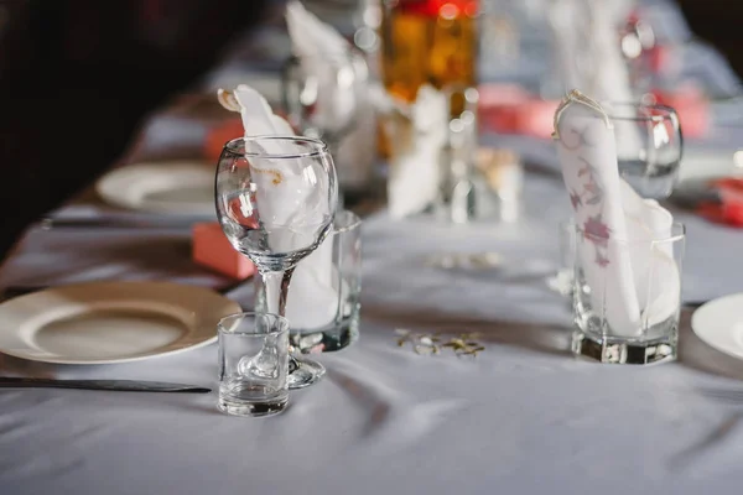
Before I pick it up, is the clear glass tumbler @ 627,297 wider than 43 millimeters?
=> yep
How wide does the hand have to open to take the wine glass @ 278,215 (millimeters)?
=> 79 millimeters
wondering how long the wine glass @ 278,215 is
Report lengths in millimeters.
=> 174 millimeters
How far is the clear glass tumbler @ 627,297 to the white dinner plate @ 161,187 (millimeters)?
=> 734 millimeters
